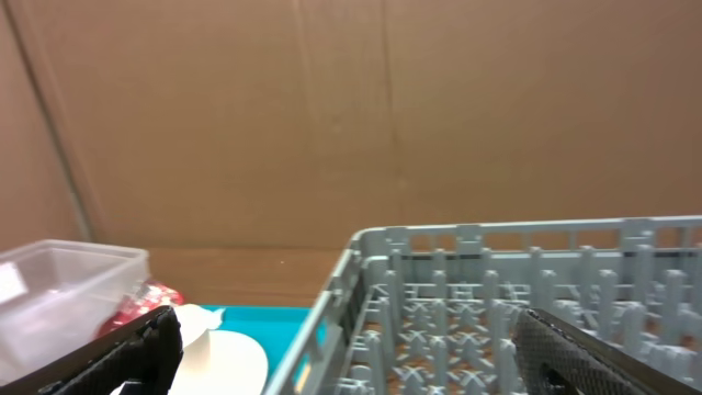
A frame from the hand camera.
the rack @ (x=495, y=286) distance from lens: 44.2 cm
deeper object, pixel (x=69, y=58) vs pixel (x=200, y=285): pixel (x=69, y=58)
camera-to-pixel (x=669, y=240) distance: 42.0 cm
